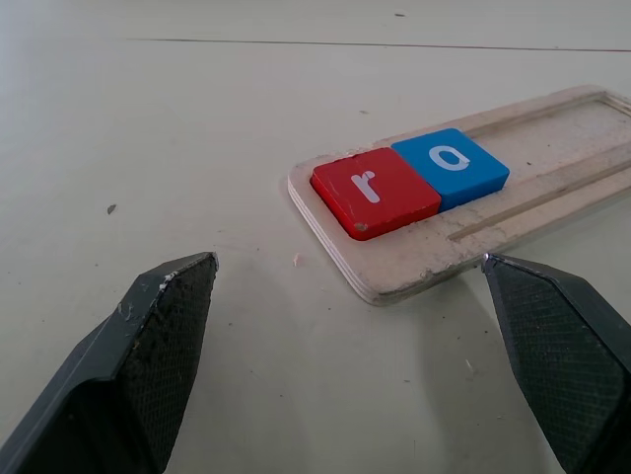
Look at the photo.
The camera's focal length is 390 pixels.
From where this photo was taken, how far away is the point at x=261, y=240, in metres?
0.124
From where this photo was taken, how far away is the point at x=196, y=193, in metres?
0.136
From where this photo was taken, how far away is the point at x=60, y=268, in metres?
0.112
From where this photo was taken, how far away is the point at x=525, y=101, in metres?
0.186
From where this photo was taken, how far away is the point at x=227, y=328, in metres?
0.102
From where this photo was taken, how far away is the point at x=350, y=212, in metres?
0.115
